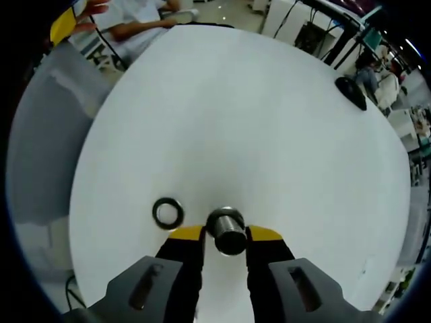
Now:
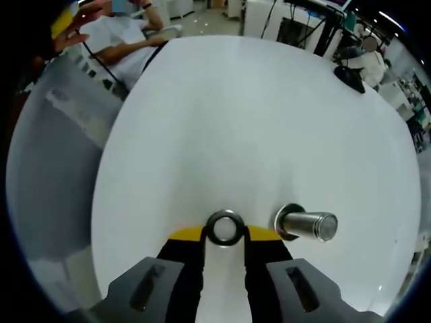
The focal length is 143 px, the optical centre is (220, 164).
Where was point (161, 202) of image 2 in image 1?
[121, 181]
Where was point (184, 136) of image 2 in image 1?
[149, 126]
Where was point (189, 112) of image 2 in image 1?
[160, 103]
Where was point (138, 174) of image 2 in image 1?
[109, 154]
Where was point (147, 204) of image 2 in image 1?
[112, 180]
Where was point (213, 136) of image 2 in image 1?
[173, 129]
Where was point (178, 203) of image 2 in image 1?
[133, 184]
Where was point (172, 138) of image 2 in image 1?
[140, 126]
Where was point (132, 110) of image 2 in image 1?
[117, 95]
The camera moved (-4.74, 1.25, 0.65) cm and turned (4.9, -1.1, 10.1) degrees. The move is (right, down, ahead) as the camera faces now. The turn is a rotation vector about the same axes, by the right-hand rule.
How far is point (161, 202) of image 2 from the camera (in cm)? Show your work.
Match in image 1: (121, 181)
Lens distortion: too large to triangulate
Depth by eye ≈ 12.9 cm
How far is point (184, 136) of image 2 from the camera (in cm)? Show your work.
Match in image 1: (149, 126)
Lens distortion: too large to triangulate
Depth by eye ≈ 15.0 cm
